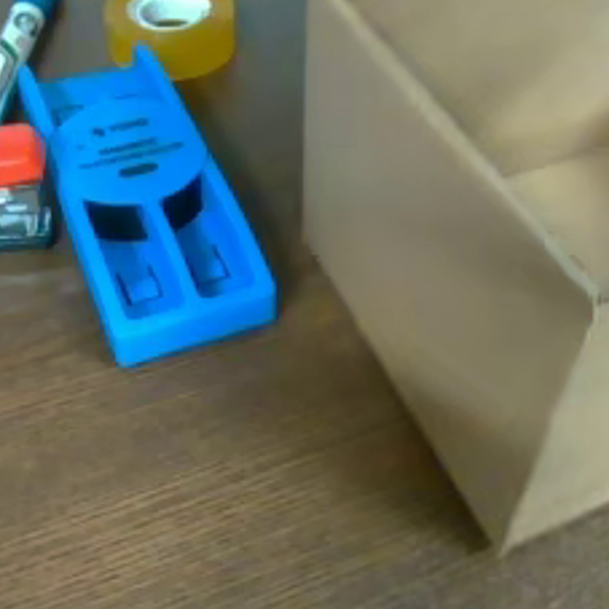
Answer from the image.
If you ran np.fliplr on the photo, which side would the yellow tape roll appear on, left or right? Answer in JSON. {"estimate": "right"}
Splitting the image down the middle and listing items per half, on which half's list, left or right, does the yellow tape roll appear? Answer in JSON. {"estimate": "left"}
